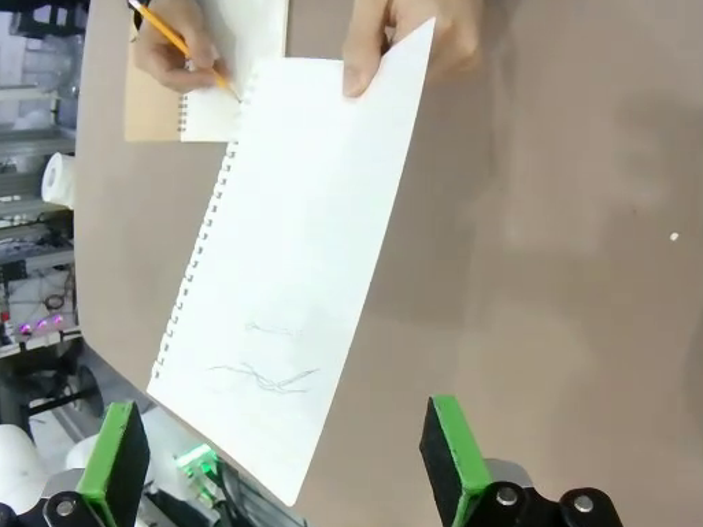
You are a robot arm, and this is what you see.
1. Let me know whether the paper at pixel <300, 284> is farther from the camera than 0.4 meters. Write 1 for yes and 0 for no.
0
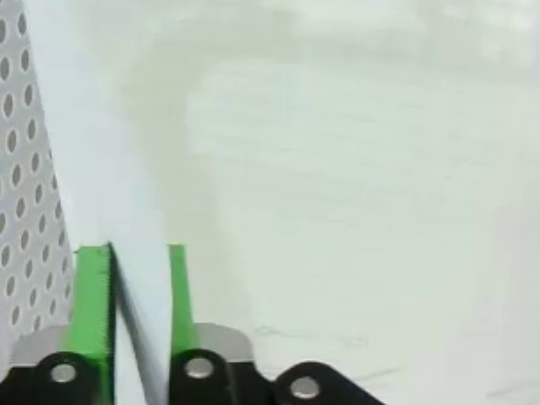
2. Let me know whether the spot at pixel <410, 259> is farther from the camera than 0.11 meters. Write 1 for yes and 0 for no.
1
